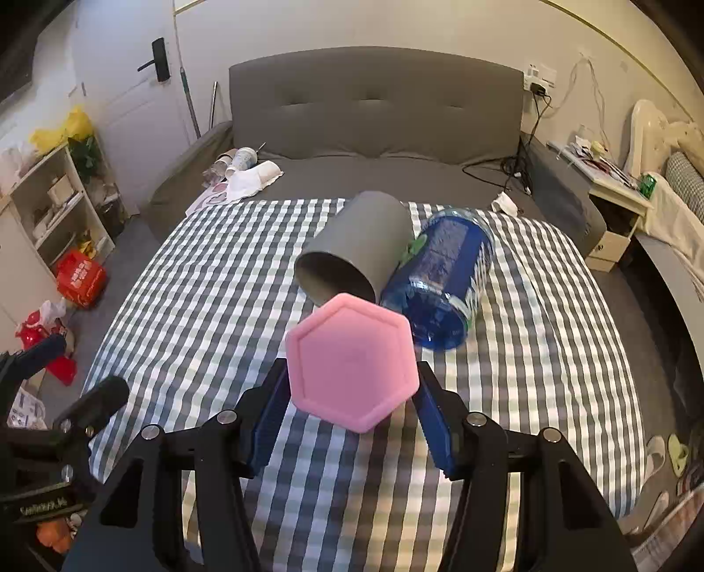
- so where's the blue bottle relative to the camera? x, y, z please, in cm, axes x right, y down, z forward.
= (5.8, -1.1, 16.4)
